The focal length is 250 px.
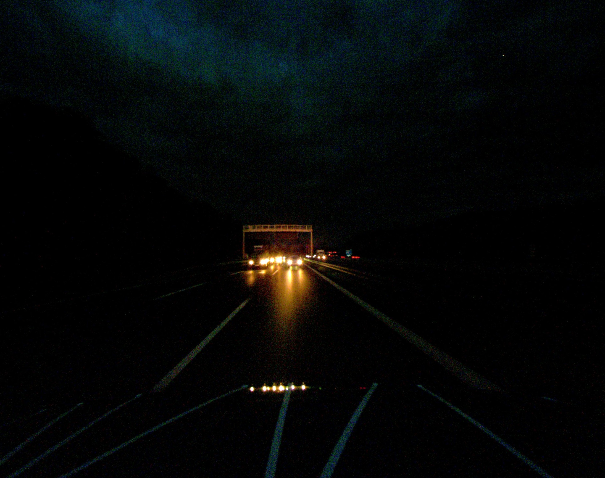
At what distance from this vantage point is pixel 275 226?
60.5 metres

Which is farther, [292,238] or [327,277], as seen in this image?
[292,238]

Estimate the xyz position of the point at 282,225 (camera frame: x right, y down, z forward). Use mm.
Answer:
(-4881, -3336, 60492)

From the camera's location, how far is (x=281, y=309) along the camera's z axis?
7551mm

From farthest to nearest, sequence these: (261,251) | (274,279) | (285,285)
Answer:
(261,251), (274,279), (285,285)

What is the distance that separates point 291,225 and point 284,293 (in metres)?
51.1

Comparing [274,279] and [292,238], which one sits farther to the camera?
[292,238]

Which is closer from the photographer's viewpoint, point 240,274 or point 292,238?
point 240,274

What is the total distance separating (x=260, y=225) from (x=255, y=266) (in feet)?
106

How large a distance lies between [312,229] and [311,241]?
4.63 metres

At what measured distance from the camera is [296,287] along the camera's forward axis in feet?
41.3

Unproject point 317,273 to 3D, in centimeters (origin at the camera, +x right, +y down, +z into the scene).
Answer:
(126, 291, 2126)

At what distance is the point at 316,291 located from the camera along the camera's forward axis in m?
11.2

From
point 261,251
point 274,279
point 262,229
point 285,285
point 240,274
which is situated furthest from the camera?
point 262,229

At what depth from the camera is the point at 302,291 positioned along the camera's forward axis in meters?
11.2

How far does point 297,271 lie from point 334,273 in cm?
572

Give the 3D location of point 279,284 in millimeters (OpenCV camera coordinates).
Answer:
(-1305, 2595, 14365)

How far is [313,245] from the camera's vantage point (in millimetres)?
60405

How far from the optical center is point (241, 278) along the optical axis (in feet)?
60.6

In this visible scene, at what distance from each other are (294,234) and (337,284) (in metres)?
48.8

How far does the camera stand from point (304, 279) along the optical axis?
16.8 metres

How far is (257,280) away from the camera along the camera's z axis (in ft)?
54.6

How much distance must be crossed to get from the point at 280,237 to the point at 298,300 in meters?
53.0
